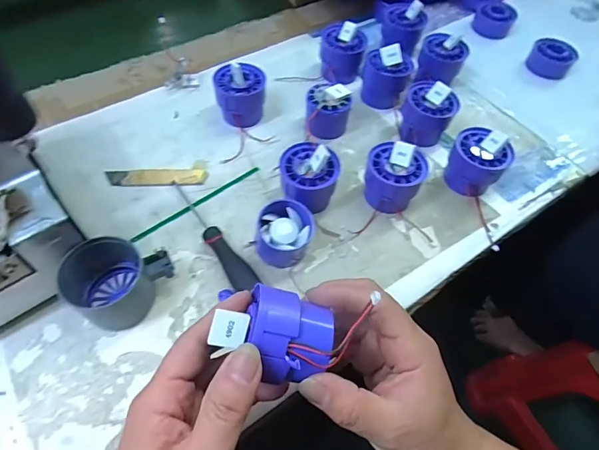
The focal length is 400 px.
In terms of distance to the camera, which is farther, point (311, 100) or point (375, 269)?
point (311, 100)

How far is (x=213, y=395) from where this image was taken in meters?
0.199

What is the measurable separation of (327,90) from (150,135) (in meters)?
0.200

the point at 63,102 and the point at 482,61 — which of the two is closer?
the point at 63,102

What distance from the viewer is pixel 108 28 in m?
0.677

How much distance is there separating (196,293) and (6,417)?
0.507ft

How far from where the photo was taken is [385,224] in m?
0.390

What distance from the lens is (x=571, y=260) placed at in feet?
2.208

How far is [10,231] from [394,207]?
30.6 cm

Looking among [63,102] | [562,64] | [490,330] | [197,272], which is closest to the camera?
[197,272]

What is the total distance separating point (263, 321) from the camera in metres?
0.219

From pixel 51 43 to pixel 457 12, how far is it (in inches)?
24.74

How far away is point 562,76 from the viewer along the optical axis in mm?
537

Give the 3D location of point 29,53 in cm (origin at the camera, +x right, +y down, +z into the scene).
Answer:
(-40.8, -25.9, 60.5)

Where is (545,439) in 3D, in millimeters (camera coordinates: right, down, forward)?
(509, 443, 828)

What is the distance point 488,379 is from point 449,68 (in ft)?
2.448

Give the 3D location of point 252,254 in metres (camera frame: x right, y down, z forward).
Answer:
(-0.043, 0.027, 0.367)

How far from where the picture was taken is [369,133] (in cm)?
45.1

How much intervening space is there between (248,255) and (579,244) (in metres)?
0.582

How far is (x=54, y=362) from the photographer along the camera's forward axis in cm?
30.6

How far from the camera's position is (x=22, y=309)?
0.323 meters

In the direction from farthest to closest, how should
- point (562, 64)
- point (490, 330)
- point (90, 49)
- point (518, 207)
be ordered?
1. point (490, 330)
2. point (90, 49)
3. point (562, 64)
4. point (518, 207)

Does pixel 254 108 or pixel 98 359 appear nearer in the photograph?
pixel 98 359
